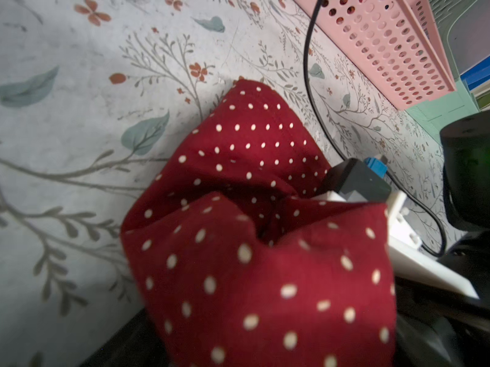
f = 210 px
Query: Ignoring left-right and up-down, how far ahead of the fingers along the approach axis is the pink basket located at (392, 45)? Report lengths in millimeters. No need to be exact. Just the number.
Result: 261
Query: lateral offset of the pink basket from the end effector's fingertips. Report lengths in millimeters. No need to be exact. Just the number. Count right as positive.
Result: 174
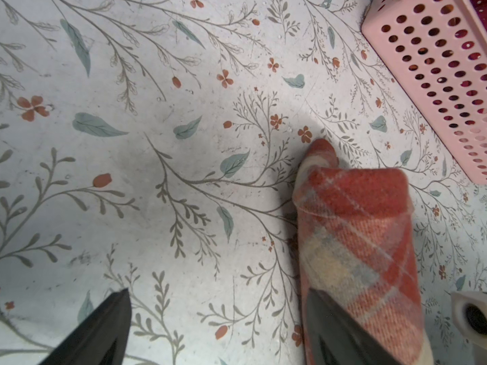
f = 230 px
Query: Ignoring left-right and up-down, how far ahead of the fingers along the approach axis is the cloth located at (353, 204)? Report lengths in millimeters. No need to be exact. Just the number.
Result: 63
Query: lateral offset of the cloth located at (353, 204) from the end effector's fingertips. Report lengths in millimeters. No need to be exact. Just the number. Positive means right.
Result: 92
